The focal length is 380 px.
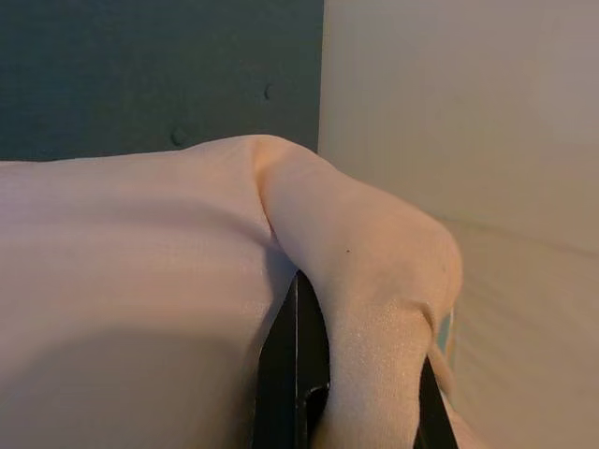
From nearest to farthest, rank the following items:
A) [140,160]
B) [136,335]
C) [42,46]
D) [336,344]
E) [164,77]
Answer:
[336,344], [136,335], [140,160], [42,46], [164,77]

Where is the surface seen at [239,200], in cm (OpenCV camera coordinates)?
(-1.8, -0.6, 11.3)

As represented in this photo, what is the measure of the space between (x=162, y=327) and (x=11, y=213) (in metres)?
0.054

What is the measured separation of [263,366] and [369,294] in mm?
24

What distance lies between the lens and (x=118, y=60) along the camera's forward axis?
15.89 inches

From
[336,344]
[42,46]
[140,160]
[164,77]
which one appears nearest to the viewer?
[336,344]

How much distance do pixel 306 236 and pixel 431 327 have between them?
38 millimetres

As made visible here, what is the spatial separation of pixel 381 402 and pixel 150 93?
1.540ft

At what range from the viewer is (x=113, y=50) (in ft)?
1.302

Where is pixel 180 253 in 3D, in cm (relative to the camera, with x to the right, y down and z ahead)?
(-3.4, 0.9, 10.6)

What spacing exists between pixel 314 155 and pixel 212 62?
0.468 m

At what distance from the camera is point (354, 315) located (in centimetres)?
6.9

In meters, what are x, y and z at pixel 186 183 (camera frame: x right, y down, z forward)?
(-0.034, -0.011, 0.114)

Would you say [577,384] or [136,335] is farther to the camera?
[577,384]

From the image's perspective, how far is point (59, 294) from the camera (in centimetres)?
9.4

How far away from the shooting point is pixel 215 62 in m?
0.538

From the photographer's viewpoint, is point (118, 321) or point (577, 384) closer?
point (118, 321)

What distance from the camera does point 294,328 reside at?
0.075 metres

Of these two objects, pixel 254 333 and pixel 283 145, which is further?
pixel 283 145

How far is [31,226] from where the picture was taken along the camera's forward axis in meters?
0.102

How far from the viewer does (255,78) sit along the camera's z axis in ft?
2.067

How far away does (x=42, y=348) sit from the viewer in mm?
85

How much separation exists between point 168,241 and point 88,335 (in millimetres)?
31
